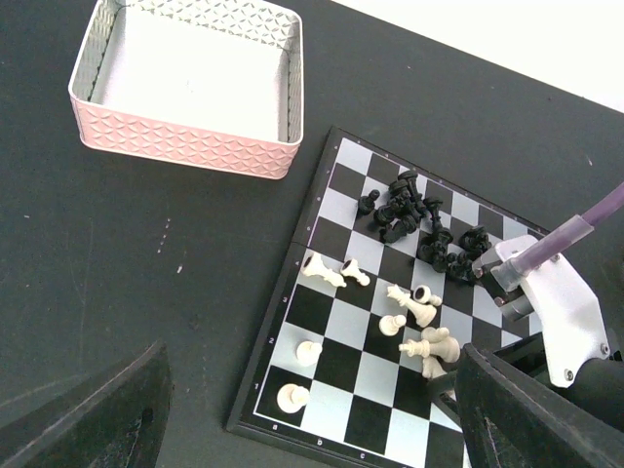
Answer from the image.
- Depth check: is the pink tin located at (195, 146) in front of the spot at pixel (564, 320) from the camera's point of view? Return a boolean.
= false
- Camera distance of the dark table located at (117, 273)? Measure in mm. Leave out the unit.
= 266
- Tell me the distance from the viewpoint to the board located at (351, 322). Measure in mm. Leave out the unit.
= 292
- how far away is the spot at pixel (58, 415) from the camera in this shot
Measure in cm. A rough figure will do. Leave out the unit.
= 6
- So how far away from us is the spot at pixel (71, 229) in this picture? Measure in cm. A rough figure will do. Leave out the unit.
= 27
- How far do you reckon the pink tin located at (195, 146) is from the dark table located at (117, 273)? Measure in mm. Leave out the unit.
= 112
